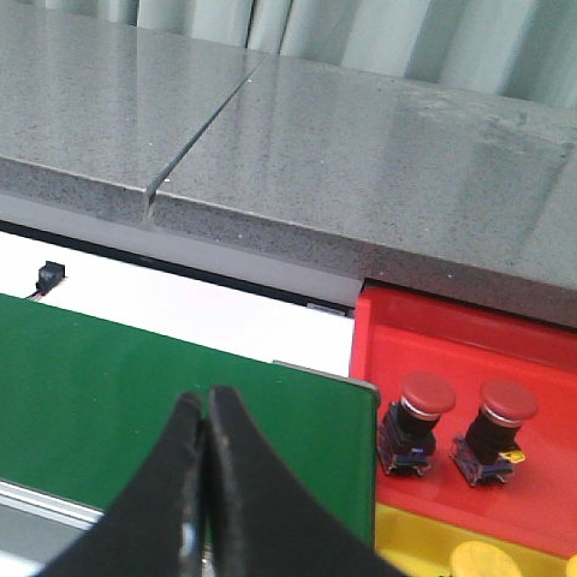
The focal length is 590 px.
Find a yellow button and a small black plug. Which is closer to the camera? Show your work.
Yellow button: at (474, 558), depth: about 31.3 cm
Small black plug: at (52, 273), depth: about 59.3 cm
Depths: 31.3 < 59.3
Closer: yellow button
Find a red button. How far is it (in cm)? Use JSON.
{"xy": [511, 402], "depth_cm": 41.0}
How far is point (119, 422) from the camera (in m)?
0.370
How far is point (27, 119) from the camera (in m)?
0.688
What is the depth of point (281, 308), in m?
0.604
